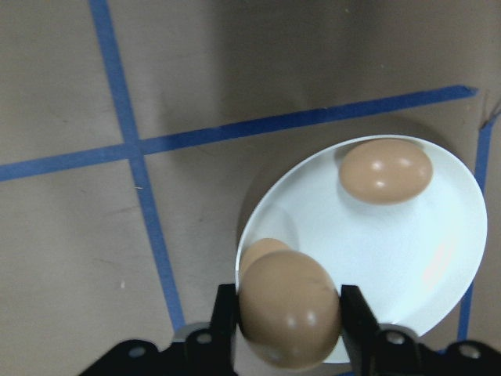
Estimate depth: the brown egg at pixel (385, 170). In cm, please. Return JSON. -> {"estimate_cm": 22.2}
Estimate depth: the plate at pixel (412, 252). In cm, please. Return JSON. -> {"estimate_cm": 28.0}
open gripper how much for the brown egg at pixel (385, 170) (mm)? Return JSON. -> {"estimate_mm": 41}
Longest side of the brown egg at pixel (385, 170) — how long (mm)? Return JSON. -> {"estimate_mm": 57}
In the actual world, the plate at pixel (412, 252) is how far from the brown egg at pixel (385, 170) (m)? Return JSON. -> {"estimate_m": 0.094}
